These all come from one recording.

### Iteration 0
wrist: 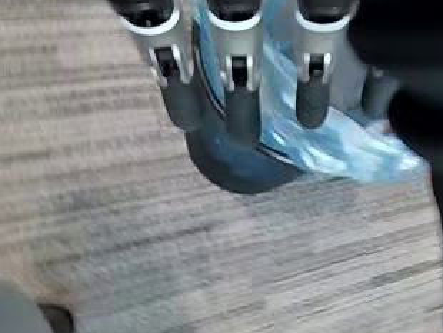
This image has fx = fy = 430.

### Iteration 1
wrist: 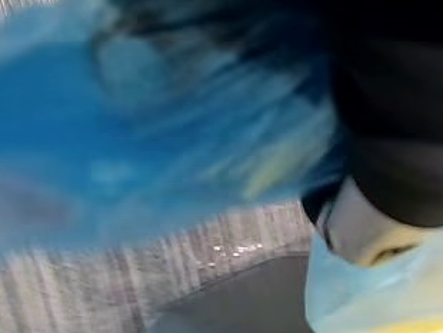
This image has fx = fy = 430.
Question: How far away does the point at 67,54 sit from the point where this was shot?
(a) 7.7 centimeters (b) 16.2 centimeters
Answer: a

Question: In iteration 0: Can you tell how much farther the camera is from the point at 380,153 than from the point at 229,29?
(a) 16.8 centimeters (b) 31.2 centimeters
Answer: a

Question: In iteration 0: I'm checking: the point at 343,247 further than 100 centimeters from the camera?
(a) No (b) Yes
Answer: a

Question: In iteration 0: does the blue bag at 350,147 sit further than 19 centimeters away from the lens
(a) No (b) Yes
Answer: b

